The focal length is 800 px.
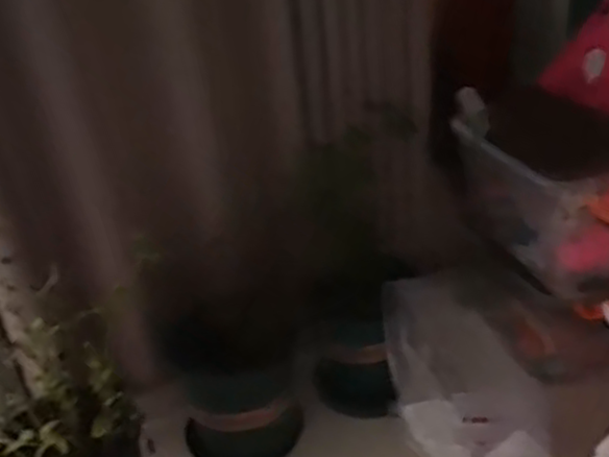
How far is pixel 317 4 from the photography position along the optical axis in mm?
920

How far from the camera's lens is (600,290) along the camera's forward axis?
0.918 m

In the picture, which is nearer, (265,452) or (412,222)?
(265,452)

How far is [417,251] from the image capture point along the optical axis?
1135 millimetres

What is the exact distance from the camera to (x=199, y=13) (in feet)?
3.037

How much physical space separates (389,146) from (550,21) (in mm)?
262

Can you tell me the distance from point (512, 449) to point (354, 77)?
1.534 ft

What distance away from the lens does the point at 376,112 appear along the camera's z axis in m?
1.017

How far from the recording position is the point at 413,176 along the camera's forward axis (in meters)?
1.078

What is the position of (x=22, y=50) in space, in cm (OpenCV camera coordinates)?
(-30.7, -19.4, 88.2)

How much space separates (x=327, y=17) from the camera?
93.2 cm

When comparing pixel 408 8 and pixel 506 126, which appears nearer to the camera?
pixel 408 8

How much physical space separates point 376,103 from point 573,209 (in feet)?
0.941

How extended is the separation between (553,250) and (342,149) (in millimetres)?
294

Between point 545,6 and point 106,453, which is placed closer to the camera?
point 106,453

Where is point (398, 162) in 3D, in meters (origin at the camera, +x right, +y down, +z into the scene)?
(0.126, -0.088, 1.063)

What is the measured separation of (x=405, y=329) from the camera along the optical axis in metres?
0.872

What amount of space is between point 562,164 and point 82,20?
25.25 inches

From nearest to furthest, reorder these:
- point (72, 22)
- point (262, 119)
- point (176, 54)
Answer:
point (72, 22)
point (176, 54)
point (262, 119)

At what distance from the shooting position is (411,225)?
1.114m

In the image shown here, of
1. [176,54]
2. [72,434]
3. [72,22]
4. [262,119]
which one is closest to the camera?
[72,434]

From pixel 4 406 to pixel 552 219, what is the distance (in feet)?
1.942

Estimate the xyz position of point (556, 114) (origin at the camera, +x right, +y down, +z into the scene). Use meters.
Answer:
(0.340, -0.154, 1.072)
